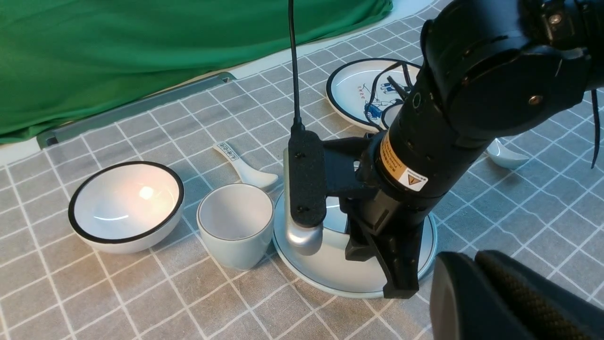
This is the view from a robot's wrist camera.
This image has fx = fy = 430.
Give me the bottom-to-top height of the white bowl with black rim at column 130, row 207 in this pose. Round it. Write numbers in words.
five centimetres
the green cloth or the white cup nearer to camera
the white cup
